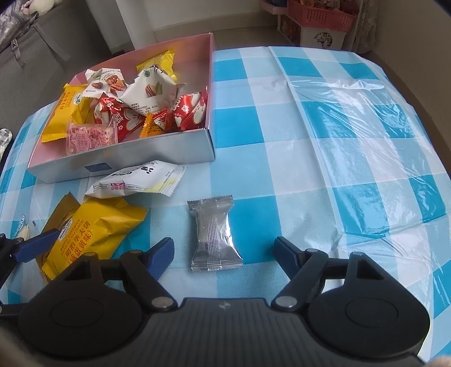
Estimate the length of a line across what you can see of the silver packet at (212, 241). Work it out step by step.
True span ~ 5.8 cm
Edges: (206, 198), (217, 270)
Apparent span = sqrt((217 - 206)**2 + (270 - 198)**2) = 73 px
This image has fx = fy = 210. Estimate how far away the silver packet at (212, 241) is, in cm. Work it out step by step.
Distance from the camera = focal length * true span / apparent span = 210 * 5.8 / 73 = 16.7 cm
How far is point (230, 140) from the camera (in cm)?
21.0
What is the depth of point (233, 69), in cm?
26.3
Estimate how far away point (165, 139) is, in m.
0.165
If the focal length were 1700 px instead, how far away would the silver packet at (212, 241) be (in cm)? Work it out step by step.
Distance from the camera = focal length * true span / apparent span = 1700 * 5.8 / 73 = 135.1 cm
